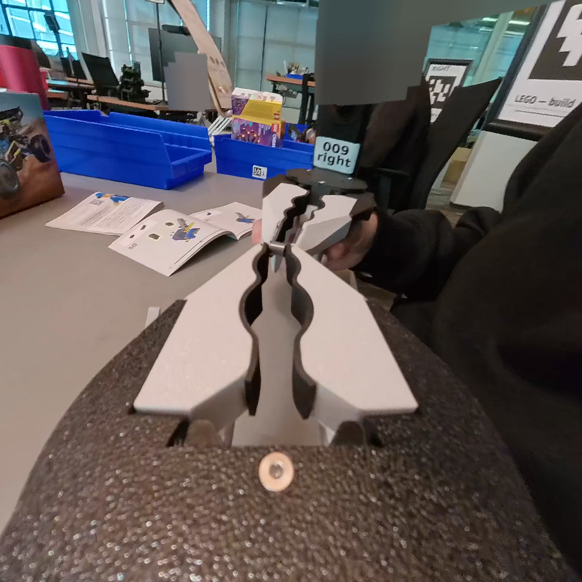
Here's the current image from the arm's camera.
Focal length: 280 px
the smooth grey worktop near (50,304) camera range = 24.2 centimeters
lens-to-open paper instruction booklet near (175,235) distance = 34.6 centimeters
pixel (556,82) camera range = 47.2 centimeters
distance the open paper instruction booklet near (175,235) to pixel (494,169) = 409.4 centimeters
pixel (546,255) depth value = 20.3 centimeters
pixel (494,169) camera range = 331.6 centimeters
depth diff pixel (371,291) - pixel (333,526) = 34.8 centimeters
